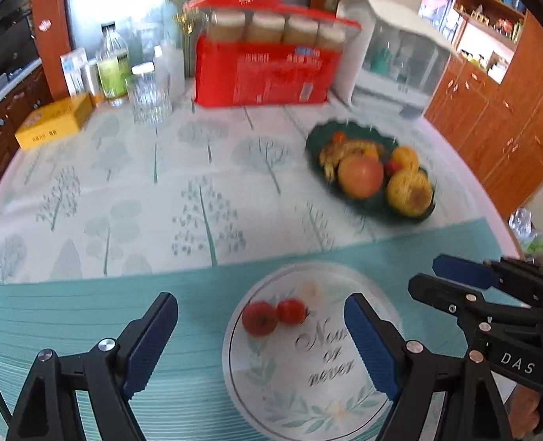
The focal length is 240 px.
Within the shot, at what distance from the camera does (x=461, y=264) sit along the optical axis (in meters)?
0.139

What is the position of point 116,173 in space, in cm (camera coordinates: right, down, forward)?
(-22.2, -7.1, 29.4)

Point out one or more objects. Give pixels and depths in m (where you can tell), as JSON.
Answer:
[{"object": "yellow fruit", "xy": [409, 193], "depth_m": 0.286}, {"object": "yellow box", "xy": [57, 121]}, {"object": "large red fruit", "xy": [361, 176], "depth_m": 0.292}, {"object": "glass", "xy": [149, 92]}, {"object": "dark green plate", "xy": [318, 139], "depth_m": 0.367}, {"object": "white cabinet appliance", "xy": [397, 52], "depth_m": 0.385}]

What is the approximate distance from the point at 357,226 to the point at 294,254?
10.1 cm

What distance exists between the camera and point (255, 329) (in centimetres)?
19.3

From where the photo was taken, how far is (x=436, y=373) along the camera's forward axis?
0.177 feet

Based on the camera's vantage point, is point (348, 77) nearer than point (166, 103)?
No

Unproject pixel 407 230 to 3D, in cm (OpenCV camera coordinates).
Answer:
(20.3, 1.3, 32.0)

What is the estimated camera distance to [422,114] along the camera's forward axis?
19.99 inches

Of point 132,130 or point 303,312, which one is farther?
point 132,130

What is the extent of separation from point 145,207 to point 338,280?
0.246m

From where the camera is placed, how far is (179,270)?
0.234 meters

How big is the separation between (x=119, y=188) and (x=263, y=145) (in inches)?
8.86

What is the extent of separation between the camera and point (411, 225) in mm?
327

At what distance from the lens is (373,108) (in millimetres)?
509

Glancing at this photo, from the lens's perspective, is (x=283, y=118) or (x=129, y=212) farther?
(x=283, y=118)

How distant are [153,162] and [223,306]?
22.9 centimetres

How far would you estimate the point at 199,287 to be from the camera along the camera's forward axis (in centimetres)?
22.8
